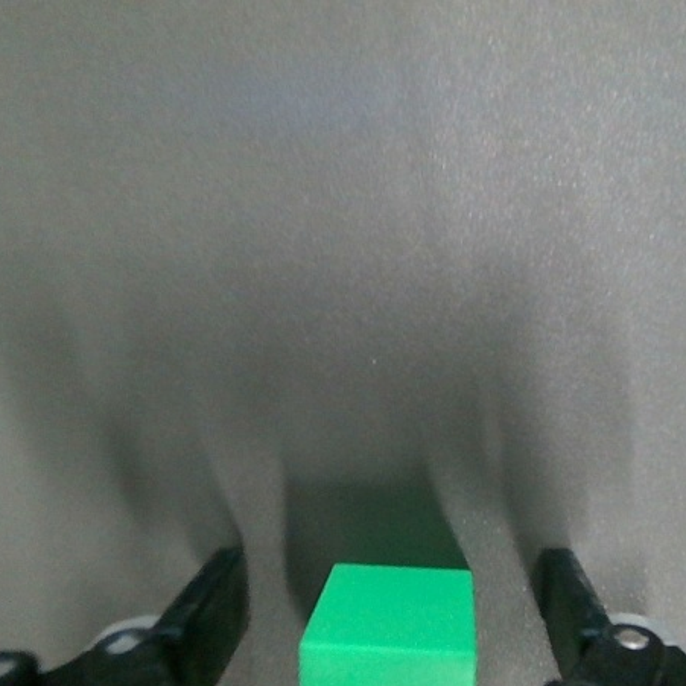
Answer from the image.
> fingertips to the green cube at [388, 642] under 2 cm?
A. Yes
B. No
B
